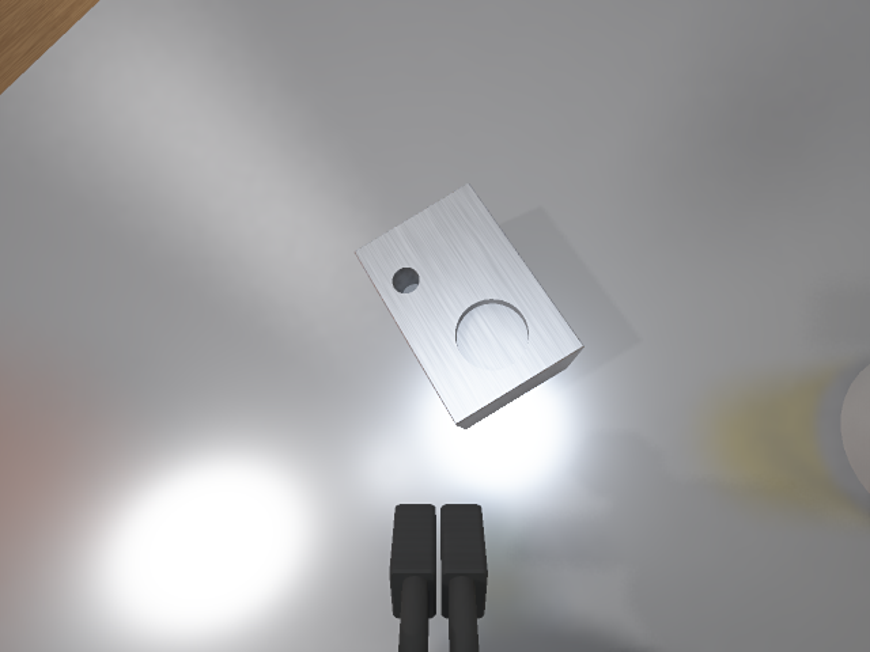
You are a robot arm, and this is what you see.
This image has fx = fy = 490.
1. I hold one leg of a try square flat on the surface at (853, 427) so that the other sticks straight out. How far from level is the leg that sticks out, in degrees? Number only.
0
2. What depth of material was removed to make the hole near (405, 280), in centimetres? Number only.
1.8
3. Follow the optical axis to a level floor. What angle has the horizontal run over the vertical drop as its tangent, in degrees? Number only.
16
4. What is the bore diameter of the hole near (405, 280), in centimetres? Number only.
1.0
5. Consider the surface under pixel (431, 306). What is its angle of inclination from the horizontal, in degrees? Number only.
0
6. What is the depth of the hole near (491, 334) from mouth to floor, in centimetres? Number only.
0.6
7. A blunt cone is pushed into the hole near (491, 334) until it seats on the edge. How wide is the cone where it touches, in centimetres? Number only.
2.4
